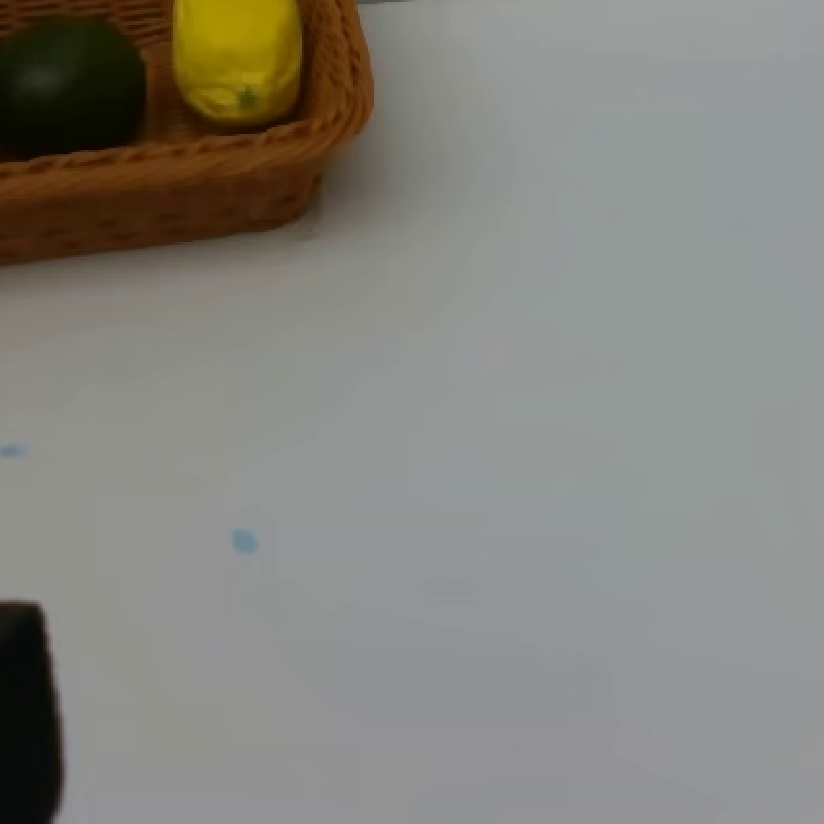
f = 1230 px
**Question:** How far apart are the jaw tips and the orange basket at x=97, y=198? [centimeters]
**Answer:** 42.5

